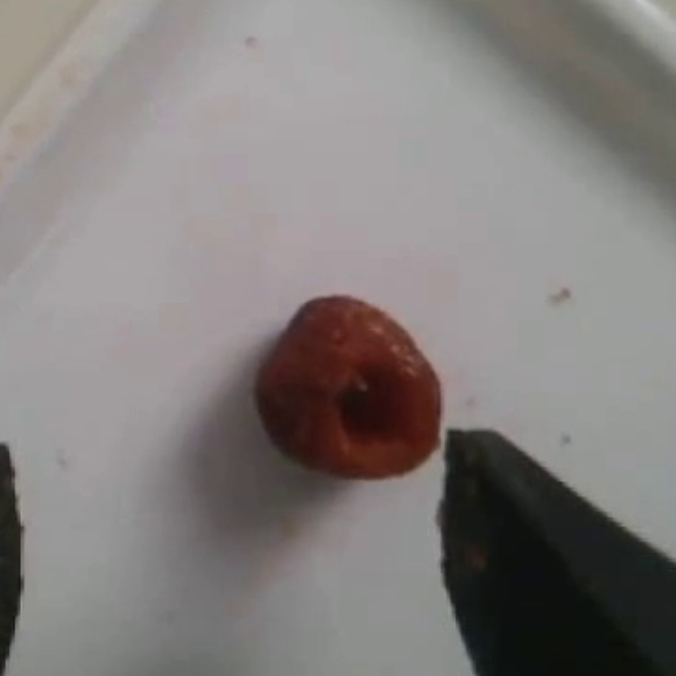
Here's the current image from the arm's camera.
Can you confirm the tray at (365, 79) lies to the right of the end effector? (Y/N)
Y
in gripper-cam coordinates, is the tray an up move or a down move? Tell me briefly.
Up, as the camera sees it.
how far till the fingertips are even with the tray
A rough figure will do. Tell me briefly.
Approx. 52 mm.
